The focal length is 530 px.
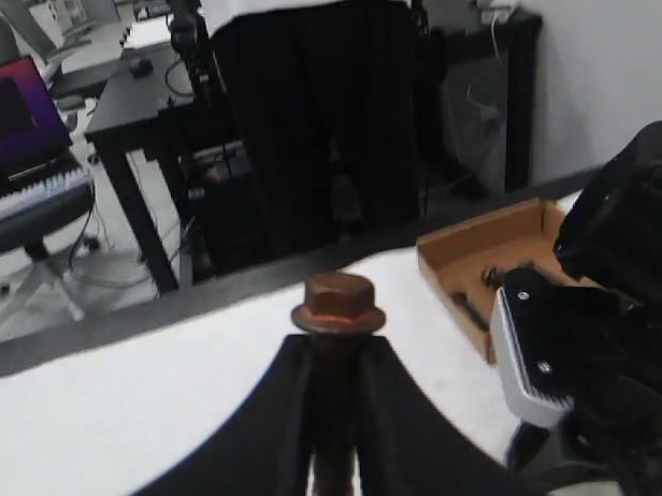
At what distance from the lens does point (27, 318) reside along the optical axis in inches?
73.22

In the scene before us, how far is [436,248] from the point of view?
574 millimetres

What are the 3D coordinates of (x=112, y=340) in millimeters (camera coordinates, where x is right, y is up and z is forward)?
(-239, -101, 587)

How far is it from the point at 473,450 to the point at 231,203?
66.25 inches

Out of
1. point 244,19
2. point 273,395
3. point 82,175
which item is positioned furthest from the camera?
point 82,175

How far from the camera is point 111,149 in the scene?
125.7 centimetres

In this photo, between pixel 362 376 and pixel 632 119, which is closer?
pixel 362 376

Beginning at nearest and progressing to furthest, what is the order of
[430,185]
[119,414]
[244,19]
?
[119,414] → [244,19] → [430,185]

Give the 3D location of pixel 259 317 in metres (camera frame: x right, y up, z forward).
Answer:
(-0.077, -0.074, 0.573)

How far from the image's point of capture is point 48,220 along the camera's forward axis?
160.7 centimetres

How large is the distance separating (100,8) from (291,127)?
3728 millimetres

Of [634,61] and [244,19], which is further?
[634,61]

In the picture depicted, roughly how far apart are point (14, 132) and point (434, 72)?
1321 mm

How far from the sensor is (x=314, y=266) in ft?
2.073

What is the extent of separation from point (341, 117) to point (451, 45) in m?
0.560

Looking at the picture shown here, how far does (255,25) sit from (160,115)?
0.513m

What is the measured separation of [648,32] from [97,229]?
2126 millimetres

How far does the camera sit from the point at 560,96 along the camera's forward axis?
51.85 inches

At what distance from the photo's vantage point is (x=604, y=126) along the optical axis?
120.0 cm

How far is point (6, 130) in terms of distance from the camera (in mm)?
1674

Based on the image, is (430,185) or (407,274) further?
(430,185)

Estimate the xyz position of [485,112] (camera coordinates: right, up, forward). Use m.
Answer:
(0.491, 0.433, 1.683)

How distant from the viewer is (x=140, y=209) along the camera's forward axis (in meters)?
1.347
